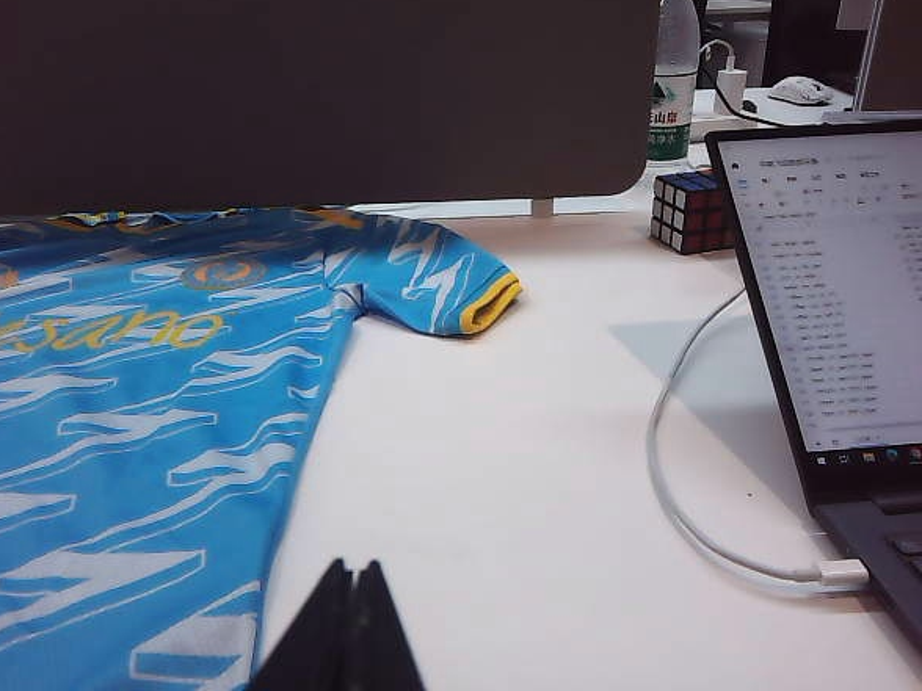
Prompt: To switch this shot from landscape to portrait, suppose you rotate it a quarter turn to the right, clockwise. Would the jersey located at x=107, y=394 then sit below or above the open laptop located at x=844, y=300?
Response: above

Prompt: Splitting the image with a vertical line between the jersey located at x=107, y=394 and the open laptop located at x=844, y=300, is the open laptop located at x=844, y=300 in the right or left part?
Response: right

